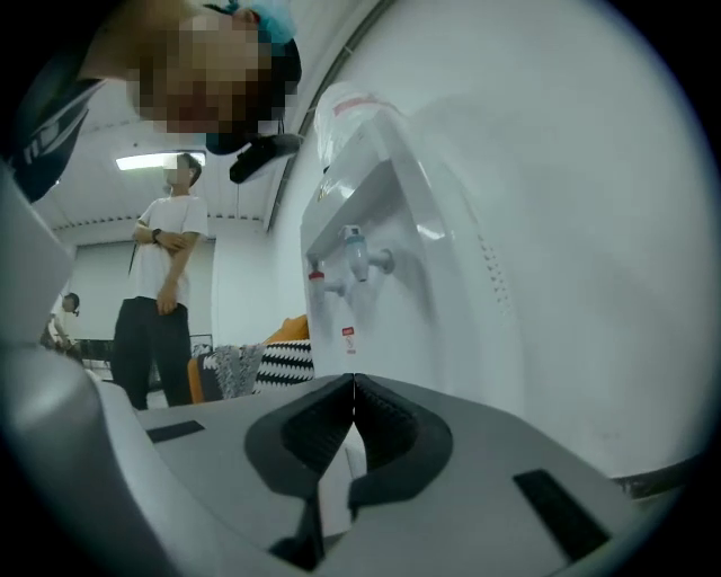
Q1. Estimate the camera's range to the spot at (272, 246).
A1. 110.7 inches

Q2. Verify: the spot at (362, 249) has smaller depth from the camera than the spot at (222, 214).
A2. yes

Q3. Distance between the spot at (372, 230) and the spot at (222, 214) please
A3. 143.3 inches

Q4. The spot at (199, 294) — depth?
A4. 89.8 inches

Q5. Distance, the spot at (199, 294) to the spot at (347, 346)?
A5. 131.7 inches

Q6. camera to the spot at (372, 230) distance pls
A6. 8.7 inches

